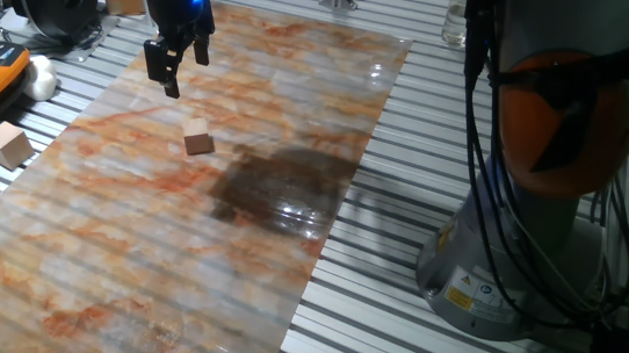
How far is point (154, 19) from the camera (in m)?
0.727
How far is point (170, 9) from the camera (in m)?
0.705
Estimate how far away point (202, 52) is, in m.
0.840
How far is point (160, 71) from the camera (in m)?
0.739
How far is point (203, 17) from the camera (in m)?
0.811
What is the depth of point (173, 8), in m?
0.703
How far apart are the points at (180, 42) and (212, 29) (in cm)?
9.6
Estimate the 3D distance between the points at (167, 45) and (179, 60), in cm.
2.7
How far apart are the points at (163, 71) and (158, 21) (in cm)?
6.6
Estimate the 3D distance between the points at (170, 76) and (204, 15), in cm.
11.8
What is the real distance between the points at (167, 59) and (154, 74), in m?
0.030
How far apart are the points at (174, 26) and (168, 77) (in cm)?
7.2
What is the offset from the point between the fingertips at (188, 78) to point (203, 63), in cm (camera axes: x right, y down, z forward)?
2.1, -2.9, 2.3
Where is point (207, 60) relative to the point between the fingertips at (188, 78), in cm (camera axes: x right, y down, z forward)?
2.7, -3.1, 1.6
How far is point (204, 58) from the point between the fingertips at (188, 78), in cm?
4.4
